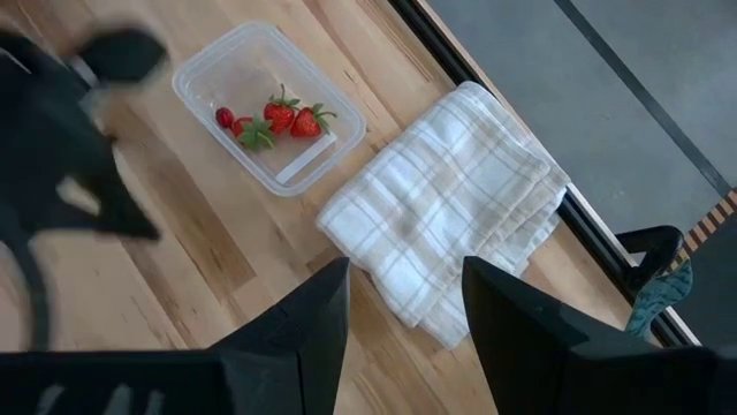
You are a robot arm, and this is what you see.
Find the towel and give the pixel.
<443, 225>
How far forward along the gripper's pointing direction does the tupperware sit relative to the gripper's fingertips?
I'd say 337 millimetres.
